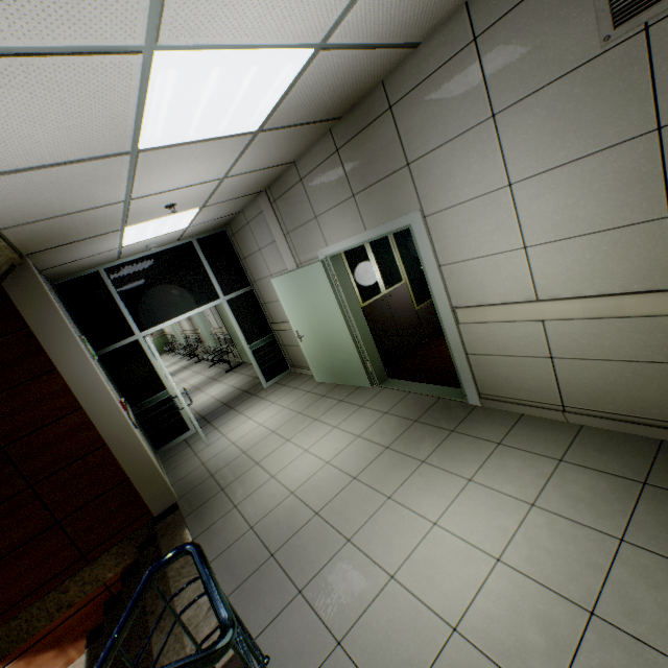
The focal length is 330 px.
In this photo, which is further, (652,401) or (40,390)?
(40,390)

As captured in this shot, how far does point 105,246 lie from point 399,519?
4780mm

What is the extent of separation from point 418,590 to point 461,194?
2938 mm

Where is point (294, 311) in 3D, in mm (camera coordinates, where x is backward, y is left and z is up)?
(-5613, 658, 377)

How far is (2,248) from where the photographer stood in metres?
2.82

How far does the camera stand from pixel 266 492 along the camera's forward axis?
3.72m

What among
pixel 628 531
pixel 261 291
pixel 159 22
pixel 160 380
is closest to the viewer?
pixel 159 22

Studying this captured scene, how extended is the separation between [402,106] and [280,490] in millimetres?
3913

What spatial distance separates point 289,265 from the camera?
5.41m

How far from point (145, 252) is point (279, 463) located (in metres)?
4.34

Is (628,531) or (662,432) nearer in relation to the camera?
(628,531)

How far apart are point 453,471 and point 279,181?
4153 millimetres

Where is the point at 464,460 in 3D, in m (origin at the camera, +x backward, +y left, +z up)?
(-3.03, -1.19, -1.15)

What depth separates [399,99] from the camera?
283 centimetres

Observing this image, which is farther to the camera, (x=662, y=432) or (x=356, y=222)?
(x=356, y=222)

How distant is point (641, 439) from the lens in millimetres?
2537

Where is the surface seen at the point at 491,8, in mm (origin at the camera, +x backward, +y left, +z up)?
(-2117, -996, 2061)

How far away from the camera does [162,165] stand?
271 centimetres

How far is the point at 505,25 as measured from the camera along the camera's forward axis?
2102 mm

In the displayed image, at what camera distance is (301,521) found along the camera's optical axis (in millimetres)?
3111

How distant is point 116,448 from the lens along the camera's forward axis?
154 inches

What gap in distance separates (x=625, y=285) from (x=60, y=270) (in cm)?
634

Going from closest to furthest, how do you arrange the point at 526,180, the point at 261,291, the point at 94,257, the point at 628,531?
the point at 628,531 → the point at 526,180 → the point at 94,257 → the point at 261,291
